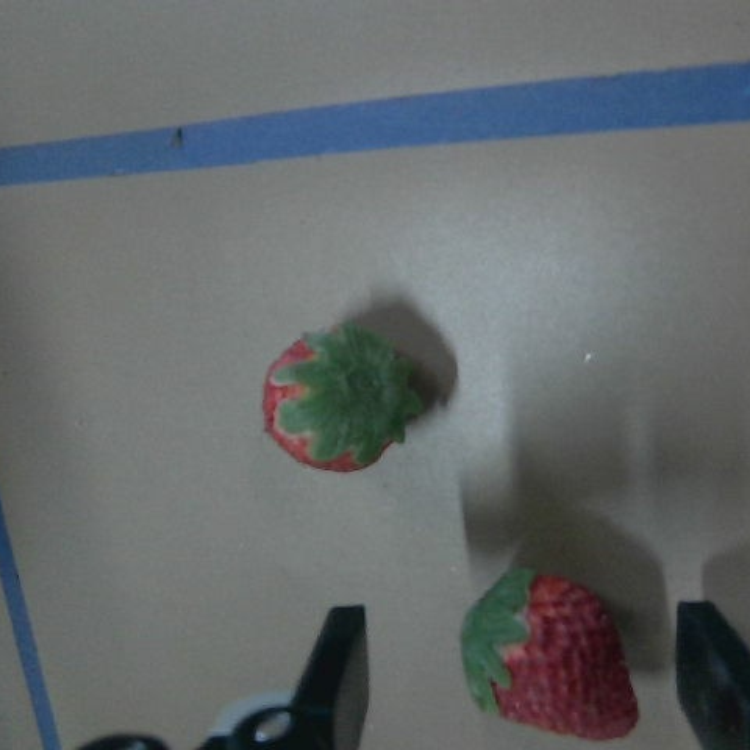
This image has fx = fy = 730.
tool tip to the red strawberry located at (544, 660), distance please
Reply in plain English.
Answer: Right now, the red strawberry located at (544, 660) is 1.3 cm from the gripper tips.
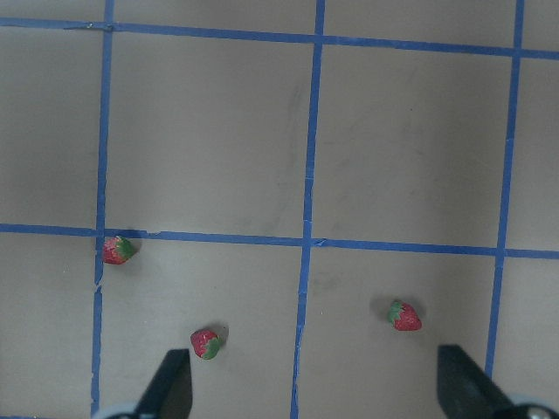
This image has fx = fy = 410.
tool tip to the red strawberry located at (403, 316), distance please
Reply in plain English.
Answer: Right now, the red strawberry located at (403, 316) is 33.5 cm from the gripper tips.
